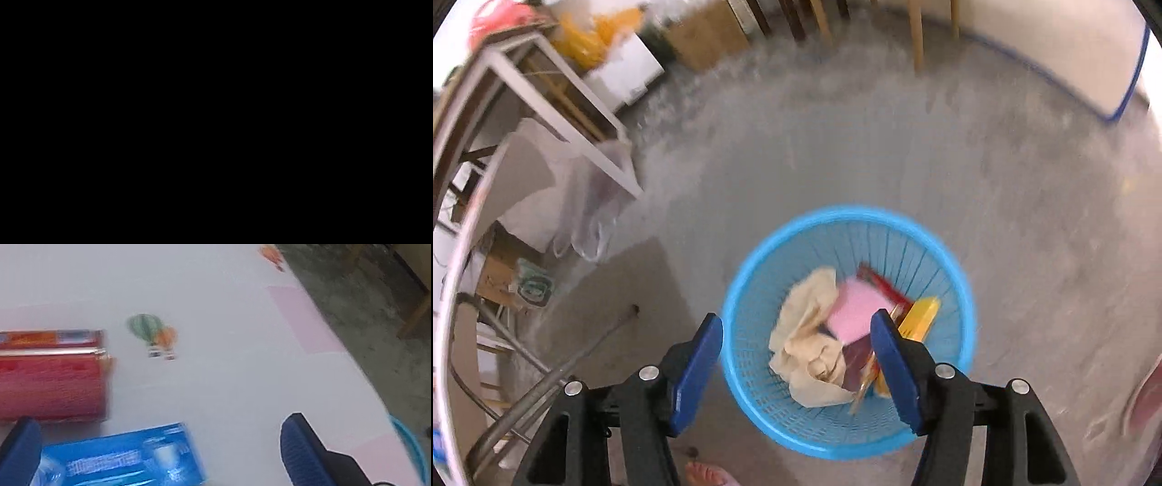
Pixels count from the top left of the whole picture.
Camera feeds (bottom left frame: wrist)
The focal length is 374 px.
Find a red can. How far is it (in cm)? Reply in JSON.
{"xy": [38, 385], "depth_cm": 21.4}
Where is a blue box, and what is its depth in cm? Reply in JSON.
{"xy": [118, 467], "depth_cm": 21.1}
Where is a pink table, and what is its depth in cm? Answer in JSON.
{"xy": [52, 256], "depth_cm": 37.9}
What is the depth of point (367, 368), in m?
1.017
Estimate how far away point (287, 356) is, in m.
0.342
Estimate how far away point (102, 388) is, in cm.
22.4
